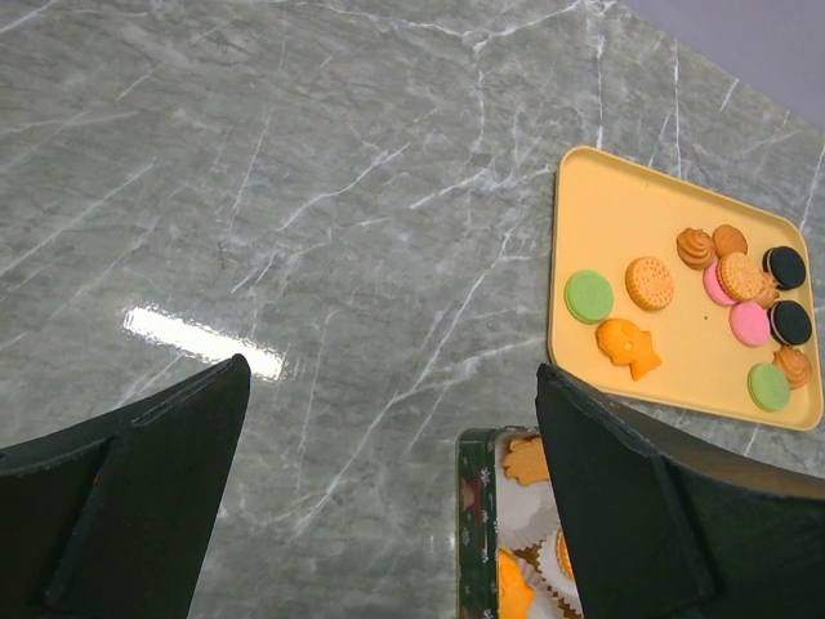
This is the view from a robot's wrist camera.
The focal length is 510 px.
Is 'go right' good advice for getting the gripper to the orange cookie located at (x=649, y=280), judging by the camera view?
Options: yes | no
yes
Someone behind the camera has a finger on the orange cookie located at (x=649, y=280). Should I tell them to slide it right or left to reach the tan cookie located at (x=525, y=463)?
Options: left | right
left
